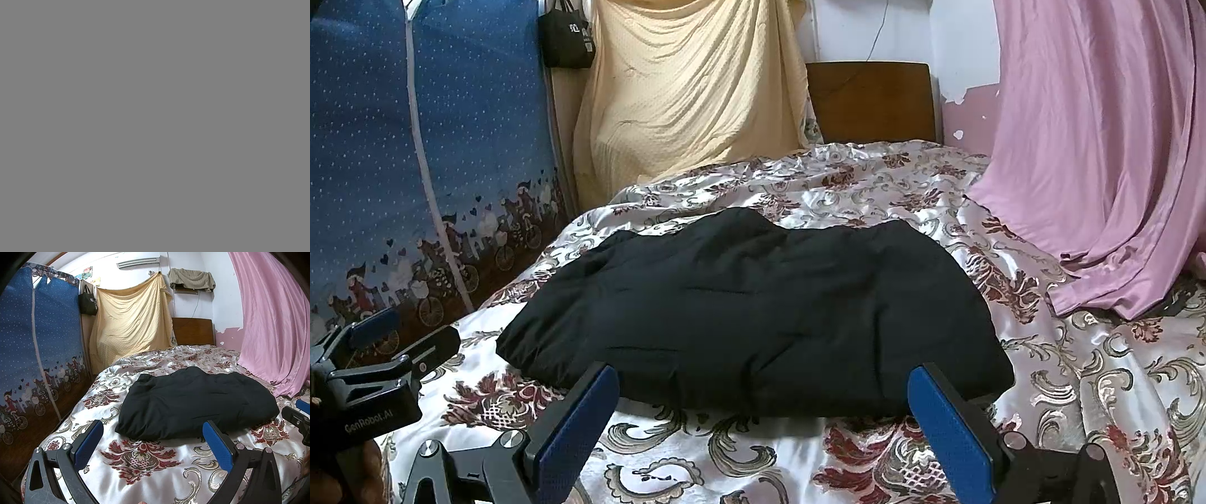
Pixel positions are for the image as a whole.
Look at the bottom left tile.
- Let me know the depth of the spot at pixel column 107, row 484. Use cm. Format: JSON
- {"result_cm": 12.4}
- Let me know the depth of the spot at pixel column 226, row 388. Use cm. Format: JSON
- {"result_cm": 32.0}
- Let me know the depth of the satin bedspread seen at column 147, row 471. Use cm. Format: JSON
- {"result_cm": 17.1}
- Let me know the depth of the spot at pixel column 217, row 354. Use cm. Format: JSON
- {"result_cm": 116.9}
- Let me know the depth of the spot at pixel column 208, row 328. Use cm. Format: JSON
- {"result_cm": 172.2}
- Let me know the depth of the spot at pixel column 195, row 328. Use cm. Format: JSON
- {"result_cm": 173.2}
